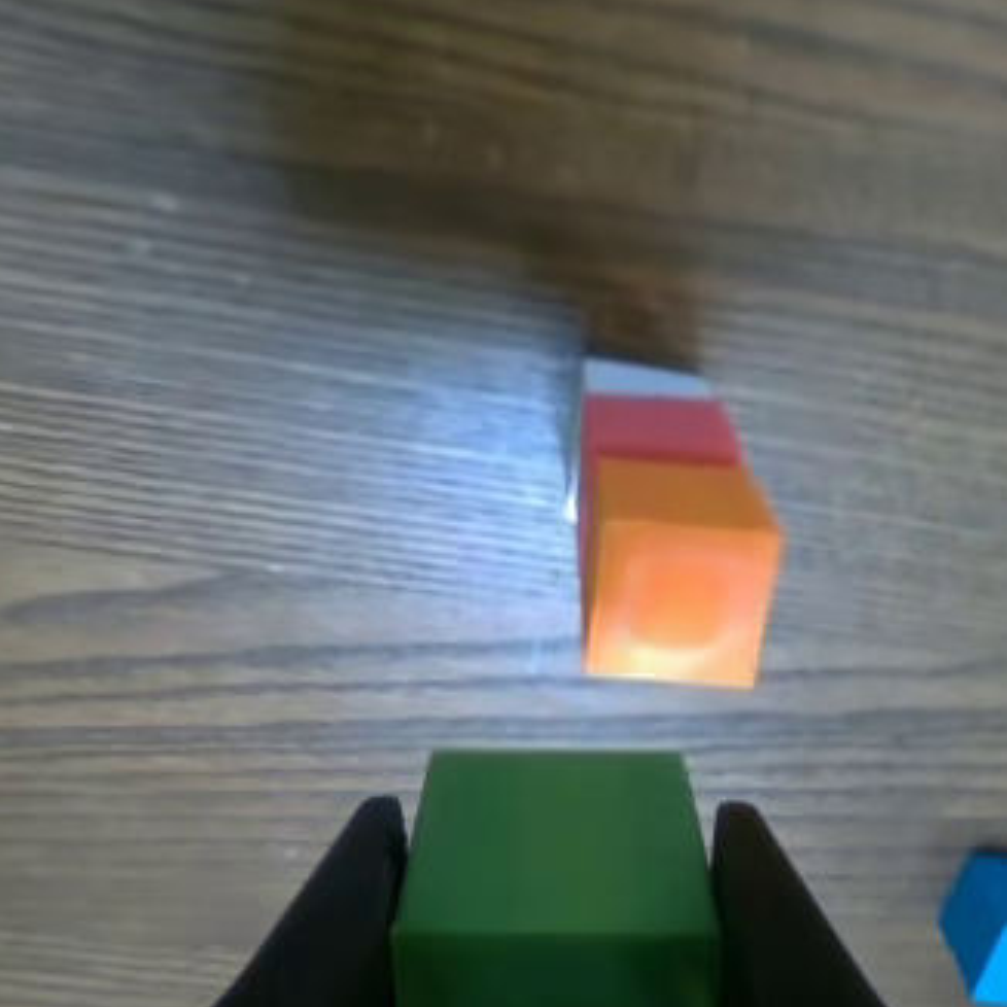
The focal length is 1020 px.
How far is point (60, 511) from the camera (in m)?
0.223
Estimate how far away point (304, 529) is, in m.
0.225
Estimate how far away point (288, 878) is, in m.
0.267
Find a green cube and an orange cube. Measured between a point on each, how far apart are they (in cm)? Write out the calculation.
Green cube: at (551, 934), depth: about 7.8 cm
Orange cube: at (684, 542), depth: about 14.5 cm
Offset across the image: about 3.6 cm
Depth offset = 14.5 - 7.8 = 6.7 cm
Distance = sqrt(offset across the image^2 + depth offset^2) = sqrt(3.6^2 + 6.7^2) = 7.6 cm
